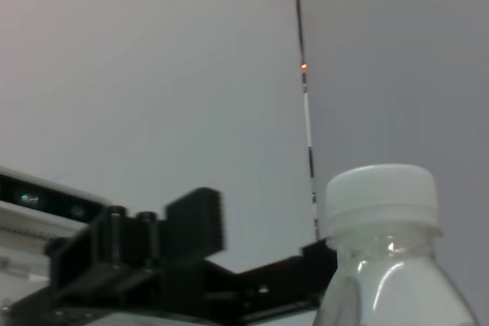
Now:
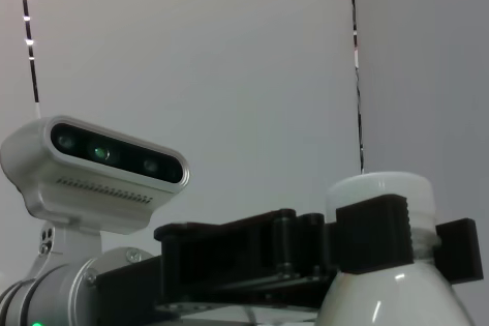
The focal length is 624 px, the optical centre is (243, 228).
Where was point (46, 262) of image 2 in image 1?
out of view
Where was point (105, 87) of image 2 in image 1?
[53, 128]
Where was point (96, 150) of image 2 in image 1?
[24, 196]
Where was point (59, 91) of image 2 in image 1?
[6, 132]
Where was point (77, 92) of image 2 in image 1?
[24, 133]
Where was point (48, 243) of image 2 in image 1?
out of view
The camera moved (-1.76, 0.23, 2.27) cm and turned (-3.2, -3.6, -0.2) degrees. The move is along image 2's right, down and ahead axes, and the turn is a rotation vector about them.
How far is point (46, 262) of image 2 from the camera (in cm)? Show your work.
In image 1: out of view, so can't triangulate
Estimated depth ≈ 25.6 cm
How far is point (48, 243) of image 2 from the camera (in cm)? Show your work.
In image 1: out of view, so can't triangulate
Estimated depth ≈ 26.4 cm
